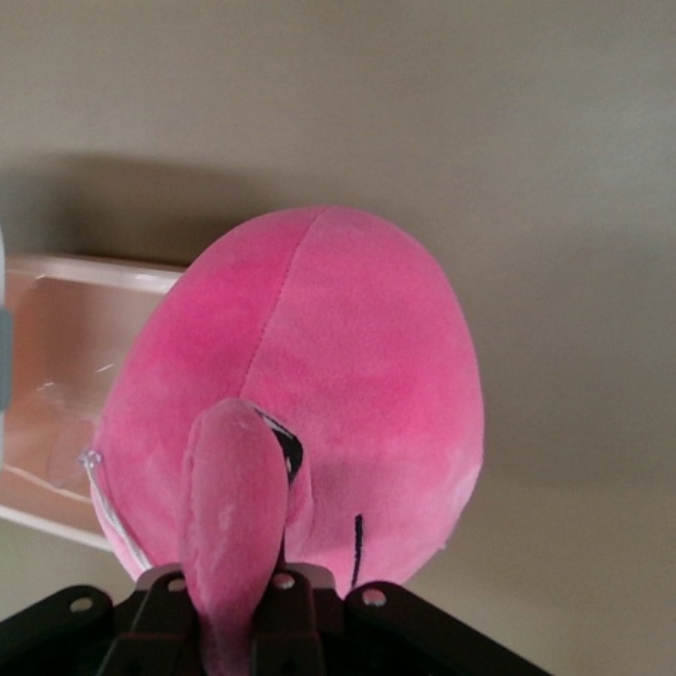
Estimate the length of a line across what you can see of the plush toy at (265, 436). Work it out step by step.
Actual span ≈ 15.0 cm
Edge pixels: (105, 529), (464, 321)
Span in pixels = √((464 - 105)² + (529 - 321)²) = 415 px
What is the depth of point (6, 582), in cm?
73.6
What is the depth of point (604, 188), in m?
0.393
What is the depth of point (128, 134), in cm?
49.3
